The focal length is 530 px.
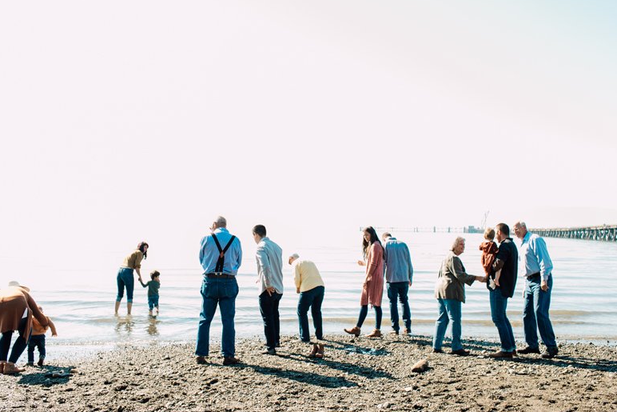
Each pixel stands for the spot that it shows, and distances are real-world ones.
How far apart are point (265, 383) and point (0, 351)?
13.7 ft

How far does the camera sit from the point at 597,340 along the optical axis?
39.2 feet

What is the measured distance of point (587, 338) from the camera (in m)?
12.3

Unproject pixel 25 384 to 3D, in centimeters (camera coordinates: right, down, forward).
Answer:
(-398, 251, 745)

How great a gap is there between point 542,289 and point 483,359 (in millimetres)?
1495

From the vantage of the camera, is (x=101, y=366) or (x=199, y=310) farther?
(x=199, y=310)

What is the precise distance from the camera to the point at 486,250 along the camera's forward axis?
29.2 feet

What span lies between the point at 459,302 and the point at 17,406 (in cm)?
660

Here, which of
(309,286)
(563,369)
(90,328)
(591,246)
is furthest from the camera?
(591,246)

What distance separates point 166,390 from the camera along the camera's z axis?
7.03 meters

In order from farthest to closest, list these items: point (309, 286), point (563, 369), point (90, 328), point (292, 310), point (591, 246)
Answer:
point (591, 246) → point (292, 310) → point (90, 328) → point (309, 286) → point (563, 369)

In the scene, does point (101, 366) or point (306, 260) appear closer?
point (101, 366)

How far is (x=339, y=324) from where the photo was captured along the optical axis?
543 inches

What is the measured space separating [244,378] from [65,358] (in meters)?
4.12

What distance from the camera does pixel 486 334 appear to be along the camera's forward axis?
12.5m

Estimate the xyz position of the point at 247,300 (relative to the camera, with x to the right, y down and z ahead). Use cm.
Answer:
(-212, 327, 1834)

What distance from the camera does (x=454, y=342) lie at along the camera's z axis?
919cm

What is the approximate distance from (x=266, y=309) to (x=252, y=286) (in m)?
13.6

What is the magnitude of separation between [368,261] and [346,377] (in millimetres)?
3210

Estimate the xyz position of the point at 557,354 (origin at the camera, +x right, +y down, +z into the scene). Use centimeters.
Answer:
(436, 261, 934)

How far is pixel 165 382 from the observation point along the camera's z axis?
7.39 m

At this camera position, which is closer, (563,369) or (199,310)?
(563,369)

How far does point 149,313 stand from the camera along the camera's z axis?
1520 cm
